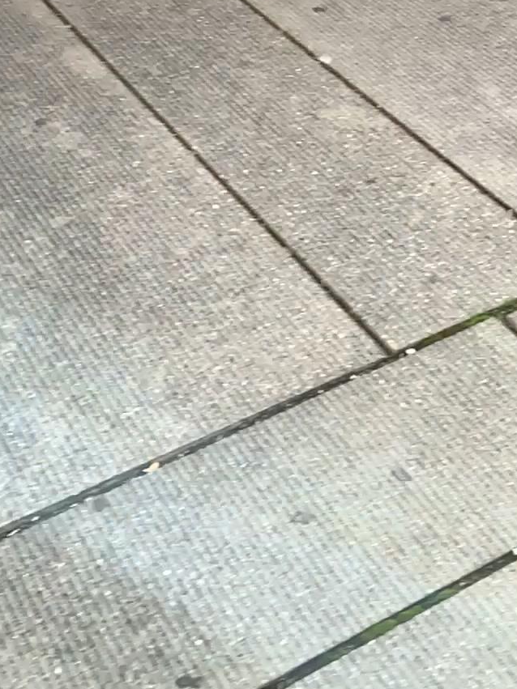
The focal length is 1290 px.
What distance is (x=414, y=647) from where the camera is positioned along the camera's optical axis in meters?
1.67

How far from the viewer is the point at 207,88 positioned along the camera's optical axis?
267 centimetres

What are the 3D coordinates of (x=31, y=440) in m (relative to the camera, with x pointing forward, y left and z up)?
(1.95, 0.34, -0.14)

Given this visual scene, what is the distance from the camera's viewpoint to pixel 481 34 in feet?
9.24

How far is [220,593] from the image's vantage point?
5.74 ft

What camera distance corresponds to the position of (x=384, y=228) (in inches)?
90.7

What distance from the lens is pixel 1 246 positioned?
230 centimetres

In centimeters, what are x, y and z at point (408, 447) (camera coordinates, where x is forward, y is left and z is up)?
(192, -22, -15)

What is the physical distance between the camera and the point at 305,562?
1.78 metres

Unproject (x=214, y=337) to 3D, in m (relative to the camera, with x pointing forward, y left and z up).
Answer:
(2.11, 0.07, 0.01)

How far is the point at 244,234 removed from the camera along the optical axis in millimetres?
2310

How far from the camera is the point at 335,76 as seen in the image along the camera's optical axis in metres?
2.69
